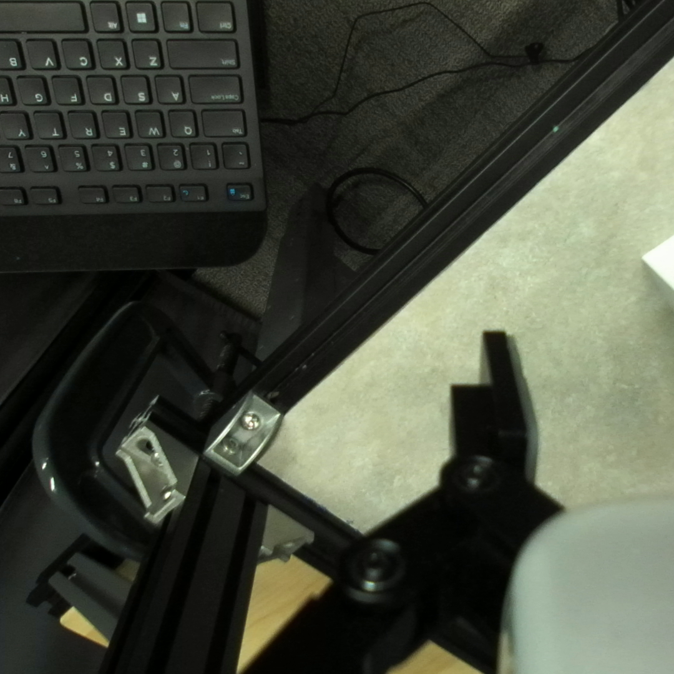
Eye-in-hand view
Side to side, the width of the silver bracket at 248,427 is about 1 in.
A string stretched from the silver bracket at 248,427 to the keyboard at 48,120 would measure 10 in.
